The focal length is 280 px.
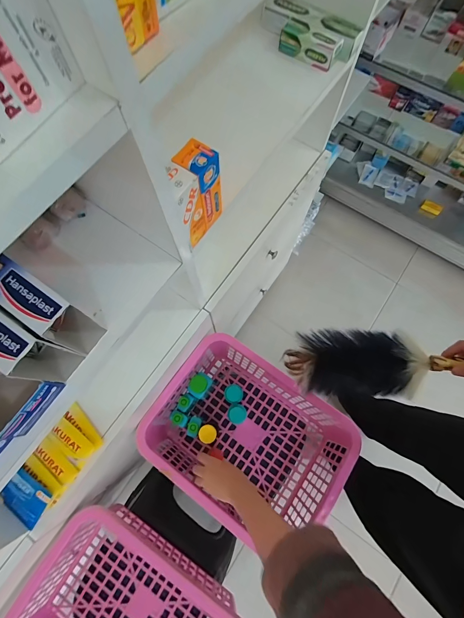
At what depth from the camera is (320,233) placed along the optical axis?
1420 mm

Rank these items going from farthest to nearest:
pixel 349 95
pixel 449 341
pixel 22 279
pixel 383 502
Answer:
pixel 449 341, pixel 349 95, pixel 383 502, pixel 22 279

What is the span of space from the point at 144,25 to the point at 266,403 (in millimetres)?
735

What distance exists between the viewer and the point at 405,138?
1.33 meters

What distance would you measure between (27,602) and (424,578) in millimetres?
794

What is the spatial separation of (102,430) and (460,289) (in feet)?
5.14

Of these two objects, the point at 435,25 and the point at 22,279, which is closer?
the point at 22,279

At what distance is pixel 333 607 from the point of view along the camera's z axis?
26.3 centimetres

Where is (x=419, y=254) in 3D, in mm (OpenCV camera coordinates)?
(904, -264, 1367)

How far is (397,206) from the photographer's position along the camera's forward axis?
4.249 feet

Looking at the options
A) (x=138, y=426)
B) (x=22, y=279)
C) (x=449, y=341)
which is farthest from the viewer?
(x=449, y=341)

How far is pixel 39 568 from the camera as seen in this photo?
1.865 ft

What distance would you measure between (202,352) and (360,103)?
1.39 m

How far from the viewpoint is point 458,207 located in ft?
4.18

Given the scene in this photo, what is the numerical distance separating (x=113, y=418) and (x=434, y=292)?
144.2 centimetres

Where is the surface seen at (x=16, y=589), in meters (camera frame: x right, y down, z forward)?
(-0.420, 0.546, 0.553)

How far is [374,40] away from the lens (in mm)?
912

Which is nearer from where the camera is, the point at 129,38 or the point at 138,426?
the point at 129,38

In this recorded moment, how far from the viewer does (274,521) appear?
1.493 ft

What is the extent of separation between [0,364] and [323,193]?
1463mm

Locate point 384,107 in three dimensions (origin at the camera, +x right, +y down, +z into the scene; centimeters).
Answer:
(70.5, -93.0, 131.2)

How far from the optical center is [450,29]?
0.91 metres

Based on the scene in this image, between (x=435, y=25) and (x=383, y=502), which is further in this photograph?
(x=435, y=25)
